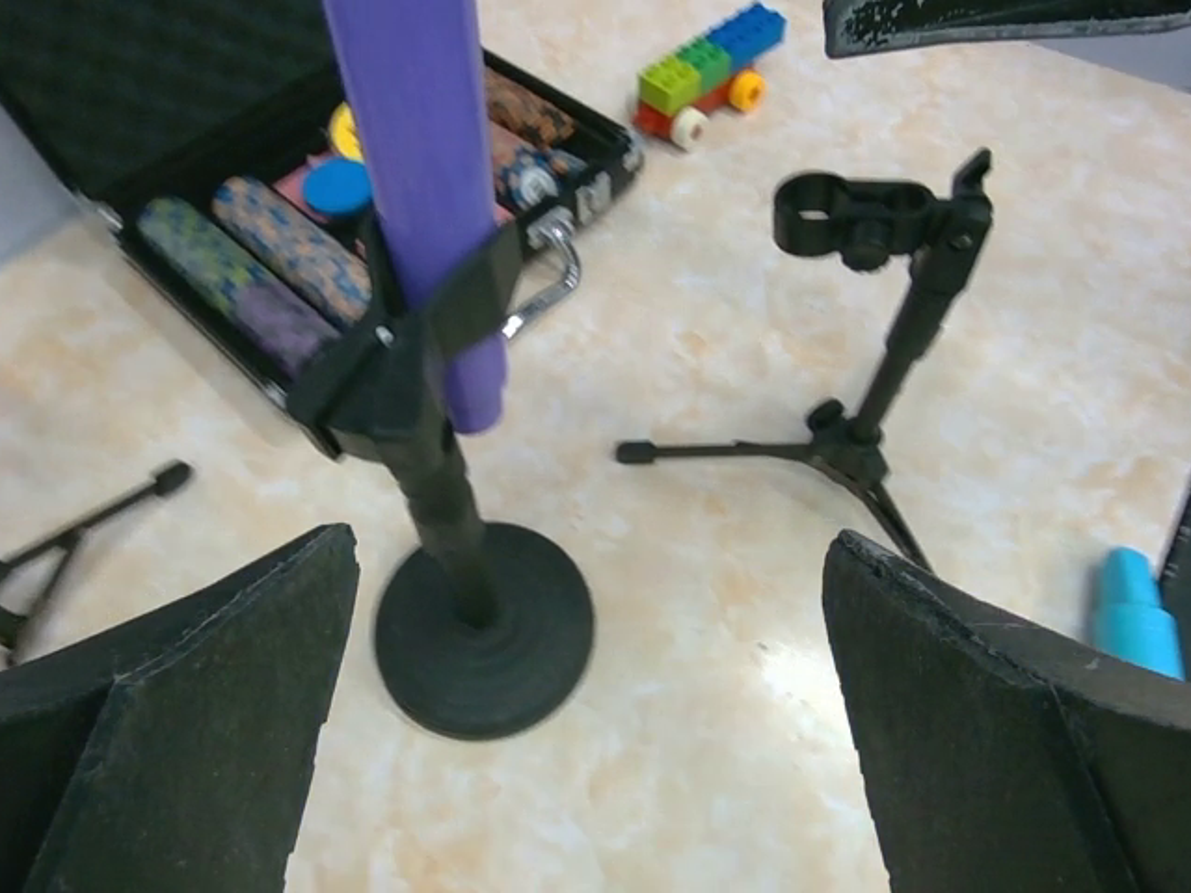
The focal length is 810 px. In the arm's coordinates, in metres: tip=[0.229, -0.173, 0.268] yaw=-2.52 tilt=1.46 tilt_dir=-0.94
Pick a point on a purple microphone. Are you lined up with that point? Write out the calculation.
Purple microphone: at (406, 41)
Spot straight below the gripper: (614, 804)
Error right in the picture ≈ -0.035 m
Error up in the picture ≈ 0.104 m
Picture right, in the arm's axes = (cos(yaw), sin(yaw)) = (cos(-2.52), sin(-2.52)) = (-0.813, -0.582)
Picture up, in the arm's axes = (-sin(yaw), cos(yaw)) = (0.582, -0.813)
Move = error right × picture right + error up × picture up = -0.035 × (-0.813, -0.582) + 0.104 × (0.582, -0.813) = (0.089, -0.064) m
Goal = tip + move = (0.229, -0.173) + (0.089, -0.064) = (0.318, -0.237) m
Length of the move = √(0.089² + (-0.064)²) = 0.110 m
Lined up (within 0.02 m)? 0.110 ≥ 0.02, so no
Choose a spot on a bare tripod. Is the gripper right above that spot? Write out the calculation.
Bare tripod: at (877, 222)
Spot straight below the gripper: (614, 804)
Error right in the picture ≈ 0.103 m
Error up in the picture ≈ 0.159 m
Picture right, in the arm's axes = (cos(yaw), sin(yaw)) = (cos(-2.52), sin(-2.52)) = (-0.813, -0.582)
Picture up, in the arm's axes = (-sin(yaw), cos(yaw)) = (0.582, -0.813)
Move = error right × picture right + error up × picture up = 0.103 × (-0.813, -0.582) + 0.159 × (0.582, -0.813) = (0.009, -0.189) m
Goal = tip + move = (0.229, -0.173) + (0.009, -0.189) = (0.238, -0.362) m
Length of the move = √(0.009² + (-0.189)²) = 0.189 m
Lined up (within 0.02 m)? 0.189 ≥ 0.02, so no
